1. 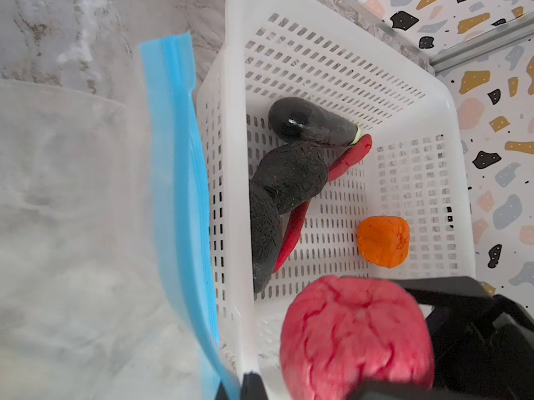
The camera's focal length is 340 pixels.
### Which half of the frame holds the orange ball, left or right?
right

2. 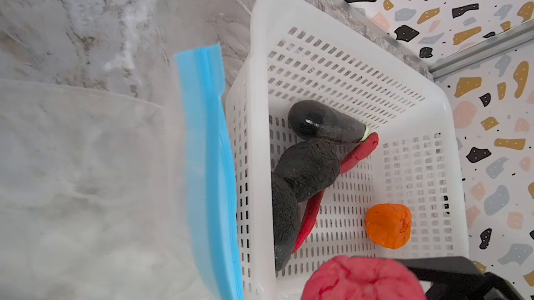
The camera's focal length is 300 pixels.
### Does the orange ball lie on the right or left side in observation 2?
right

